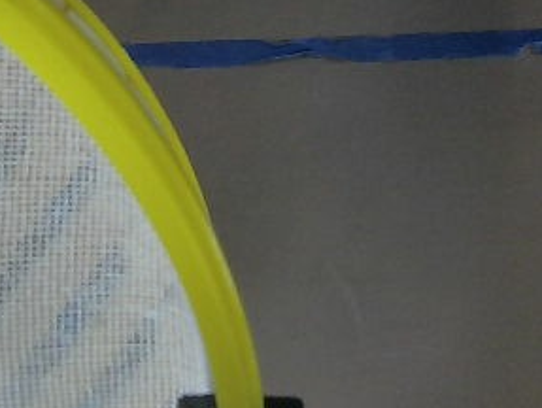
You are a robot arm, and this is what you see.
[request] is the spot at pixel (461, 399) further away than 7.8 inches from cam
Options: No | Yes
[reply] Yes
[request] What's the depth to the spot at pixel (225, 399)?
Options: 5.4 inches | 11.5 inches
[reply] 5.4 inches
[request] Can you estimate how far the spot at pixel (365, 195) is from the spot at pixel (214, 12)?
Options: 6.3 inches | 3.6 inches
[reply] 3.6 inches
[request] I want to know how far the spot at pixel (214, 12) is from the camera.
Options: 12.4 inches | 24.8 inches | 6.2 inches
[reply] 12.4 inches
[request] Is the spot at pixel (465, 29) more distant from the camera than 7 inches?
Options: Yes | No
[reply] Yes
